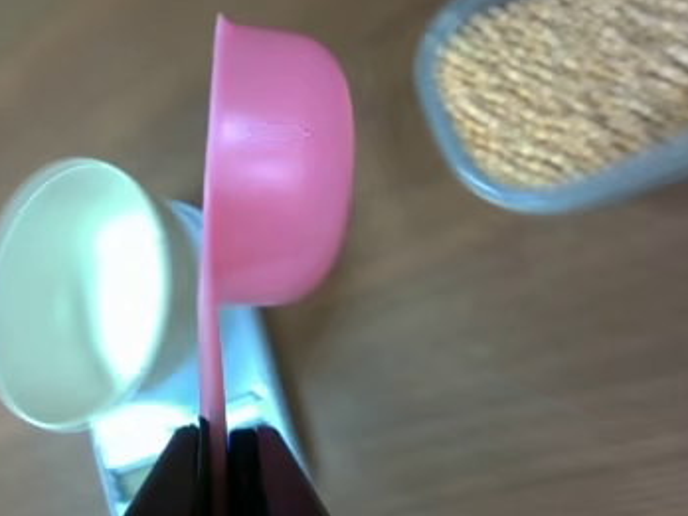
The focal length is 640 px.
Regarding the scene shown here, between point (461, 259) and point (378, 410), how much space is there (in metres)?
0.099

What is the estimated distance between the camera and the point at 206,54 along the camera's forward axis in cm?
49.1

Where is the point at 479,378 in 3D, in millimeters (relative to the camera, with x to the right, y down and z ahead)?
(70, 64, 366)

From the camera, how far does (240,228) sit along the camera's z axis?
122 millimetres

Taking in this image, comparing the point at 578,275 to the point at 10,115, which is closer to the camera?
the point at 578,275

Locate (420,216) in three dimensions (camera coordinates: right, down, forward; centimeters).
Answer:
(4.3, -2.5, 39.4)

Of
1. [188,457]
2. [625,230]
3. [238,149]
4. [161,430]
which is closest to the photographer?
[188,457]

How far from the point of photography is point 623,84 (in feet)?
1.014

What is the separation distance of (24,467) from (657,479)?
45.5 centimetres

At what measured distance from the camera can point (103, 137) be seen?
530 millimetres

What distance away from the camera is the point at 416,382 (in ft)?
1.249

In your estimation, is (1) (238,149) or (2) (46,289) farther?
(2) (46,289)

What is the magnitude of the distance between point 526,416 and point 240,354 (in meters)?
0.168

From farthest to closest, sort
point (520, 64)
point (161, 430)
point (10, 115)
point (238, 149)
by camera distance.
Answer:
point (10, 115) > point (161, 430) > point (520, 64) > point (238, 149)

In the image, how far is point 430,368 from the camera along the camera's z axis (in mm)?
379

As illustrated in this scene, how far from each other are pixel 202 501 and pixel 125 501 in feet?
1.351

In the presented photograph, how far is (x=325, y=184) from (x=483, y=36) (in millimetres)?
229

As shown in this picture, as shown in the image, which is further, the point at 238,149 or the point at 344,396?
the point at 344,396

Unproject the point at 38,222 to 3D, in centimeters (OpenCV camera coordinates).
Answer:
(-21.2, -2.4, 41.6)

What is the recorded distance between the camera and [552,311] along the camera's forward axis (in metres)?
0.356

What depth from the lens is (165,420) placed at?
1.398 ft

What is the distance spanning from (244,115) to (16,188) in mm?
542

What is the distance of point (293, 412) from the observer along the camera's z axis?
411 millimetres
